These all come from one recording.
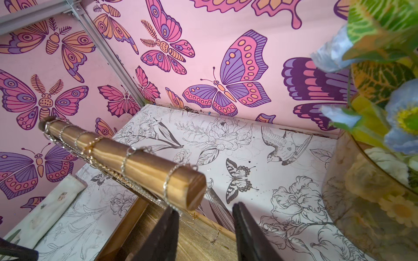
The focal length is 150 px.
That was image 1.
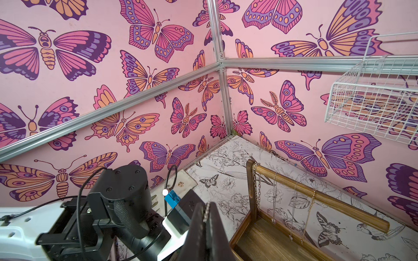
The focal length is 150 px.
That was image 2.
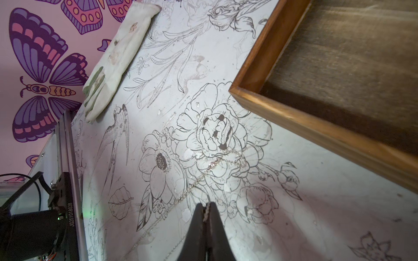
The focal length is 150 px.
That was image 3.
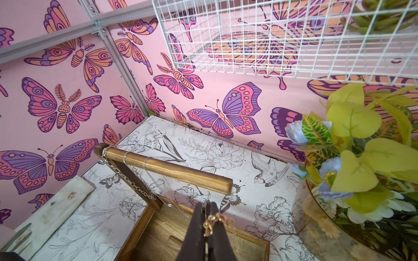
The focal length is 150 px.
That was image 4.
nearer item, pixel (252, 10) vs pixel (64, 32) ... Pixel (252, 10).
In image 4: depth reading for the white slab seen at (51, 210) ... 466 millimetres.
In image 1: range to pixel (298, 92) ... 319 millimetres.
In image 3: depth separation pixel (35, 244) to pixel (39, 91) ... 156 millimetres.
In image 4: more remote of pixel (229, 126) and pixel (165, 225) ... Pixel (229, 126).
